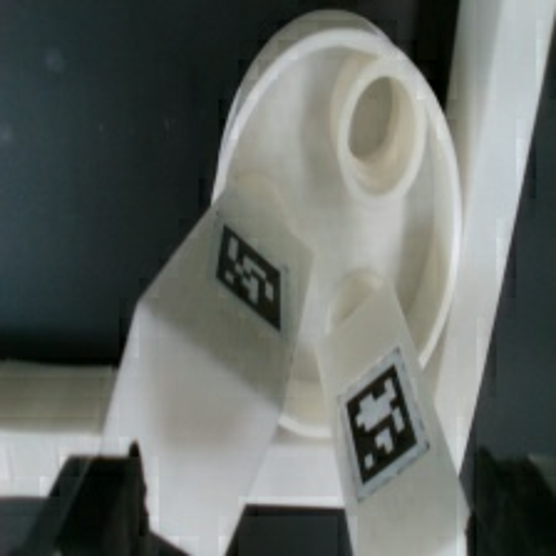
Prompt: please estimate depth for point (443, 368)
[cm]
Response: Roughly 17.4 cm from the viewpoint.

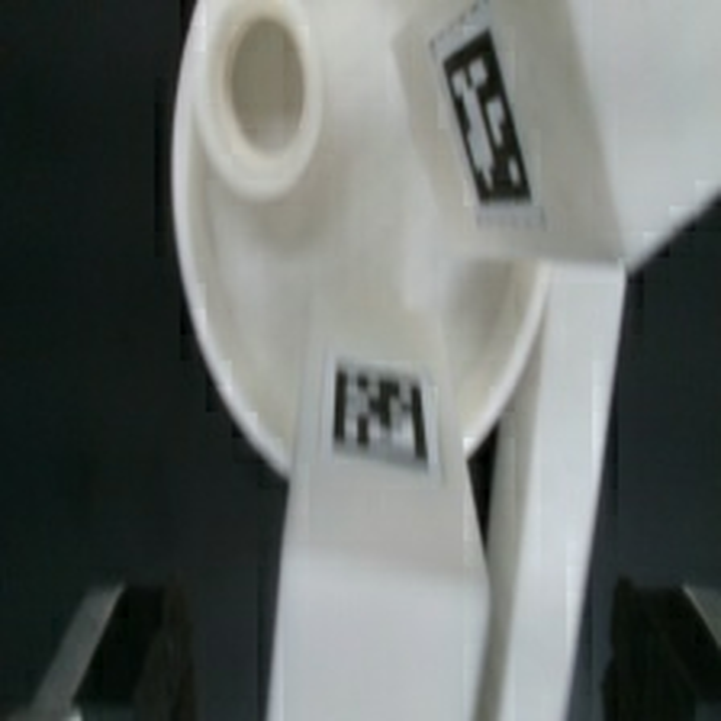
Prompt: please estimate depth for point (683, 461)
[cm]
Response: Roughly 18.3 cm from the viewpoint.

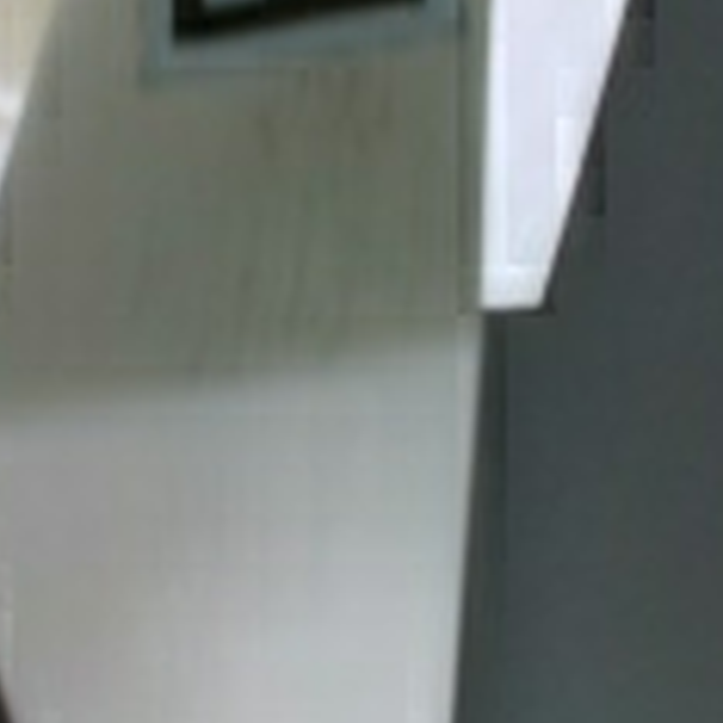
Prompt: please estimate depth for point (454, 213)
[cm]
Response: Roughly 6.9 cm from the viewpoint.

